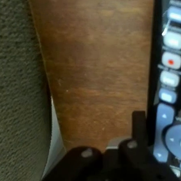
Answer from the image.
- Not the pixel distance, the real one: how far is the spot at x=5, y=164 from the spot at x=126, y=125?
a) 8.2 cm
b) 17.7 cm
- a
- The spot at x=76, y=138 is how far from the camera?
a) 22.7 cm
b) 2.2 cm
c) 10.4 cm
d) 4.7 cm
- a
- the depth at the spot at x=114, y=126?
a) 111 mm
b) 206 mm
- b
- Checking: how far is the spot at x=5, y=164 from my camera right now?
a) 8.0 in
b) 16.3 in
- a
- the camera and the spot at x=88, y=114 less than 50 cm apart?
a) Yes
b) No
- a
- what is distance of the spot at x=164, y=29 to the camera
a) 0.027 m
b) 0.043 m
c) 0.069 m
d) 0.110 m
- d
